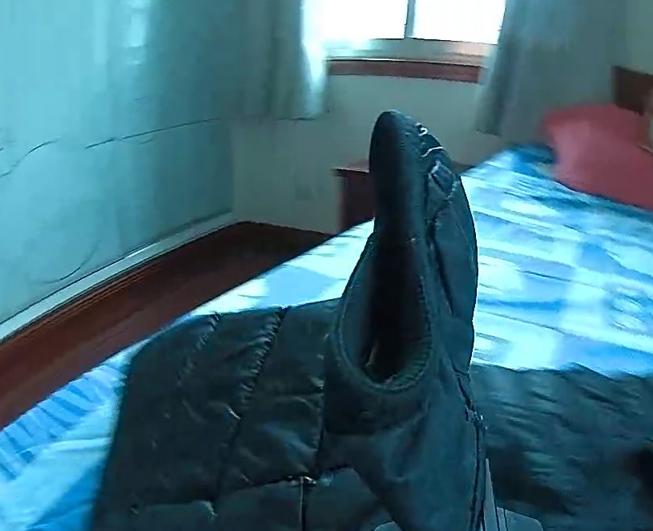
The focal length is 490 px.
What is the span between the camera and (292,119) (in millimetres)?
2114

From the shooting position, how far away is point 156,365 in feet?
1.263

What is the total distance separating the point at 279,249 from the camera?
7.476ft

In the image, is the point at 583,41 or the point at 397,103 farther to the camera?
the point at 397,103

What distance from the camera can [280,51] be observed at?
193.2 cm

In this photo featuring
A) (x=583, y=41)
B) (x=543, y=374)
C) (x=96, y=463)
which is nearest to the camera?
(x=96, y=463)

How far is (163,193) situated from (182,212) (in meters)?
0.147

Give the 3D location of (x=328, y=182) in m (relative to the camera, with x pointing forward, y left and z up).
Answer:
(2.107, -0.001, 0.355)

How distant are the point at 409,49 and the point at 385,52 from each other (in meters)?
0.103

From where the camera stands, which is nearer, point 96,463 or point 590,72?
point 96,463

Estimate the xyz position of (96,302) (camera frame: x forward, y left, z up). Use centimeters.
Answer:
(180.1, 92.2, -10.4)

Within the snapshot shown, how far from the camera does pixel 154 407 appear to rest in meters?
0.337

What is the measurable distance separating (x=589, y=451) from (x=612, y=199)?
0.990m

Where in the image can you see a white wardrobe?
(11, 85)

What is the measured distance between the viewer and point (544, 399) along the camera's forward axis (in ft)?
1.061

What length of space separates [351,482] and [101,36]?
1880 mm

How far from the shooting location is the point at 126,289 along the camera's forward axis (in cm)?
191.1

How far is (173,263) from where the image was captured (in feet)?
6.904
